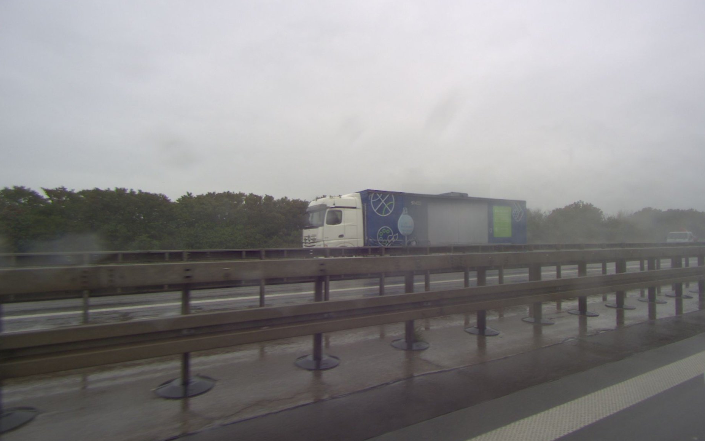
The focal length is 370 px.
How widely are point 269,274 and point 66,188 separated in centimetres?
2505

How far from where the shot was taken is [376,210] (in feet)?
67.7

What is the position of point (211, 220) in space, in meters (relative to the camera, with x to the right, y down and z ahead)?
(-10.10, 0.01, 27.03)

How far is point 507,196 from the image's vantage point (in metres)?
26.2

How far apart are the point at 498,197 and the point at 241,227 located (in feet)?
60.7

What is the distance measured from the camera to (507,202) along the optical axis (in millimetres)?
26146

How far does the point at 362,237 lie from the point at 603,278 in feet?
45.9

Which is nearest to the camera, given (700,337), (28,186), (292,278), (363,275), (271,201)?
(292,278)

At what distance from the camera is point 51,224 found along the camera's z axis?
70.4 ft

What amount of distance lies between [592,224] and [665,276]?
52228 mm

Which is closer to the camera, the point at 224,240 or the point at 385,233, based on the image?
the point at 385,233

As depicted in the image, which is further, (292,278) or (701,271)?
(701,271)

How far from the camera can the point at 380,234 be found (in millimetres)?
20705

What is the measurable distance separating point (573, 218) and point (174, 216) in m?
49.9

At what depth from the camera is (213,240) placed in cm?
2629

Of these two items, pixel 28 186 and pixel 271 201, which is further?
pixel 271 201

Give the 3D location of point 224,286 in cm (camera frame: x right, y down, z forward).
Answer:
(-121, 60, 356)

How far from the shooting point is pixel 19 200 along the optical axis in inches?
882

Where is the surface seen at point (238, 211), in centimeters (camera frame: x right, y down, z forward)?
(-844, -65, 2803)

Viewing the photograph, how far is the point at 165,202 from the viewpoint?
2534 centimetres

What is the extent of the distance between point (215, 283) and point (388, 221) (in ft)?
58.9

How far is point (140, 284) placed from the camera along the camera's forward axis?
3.21 m

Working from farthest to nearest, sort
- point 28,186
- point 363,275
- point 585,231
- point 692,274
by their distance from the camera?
point 585,231
point 28,186
point 692,274
point 363,275
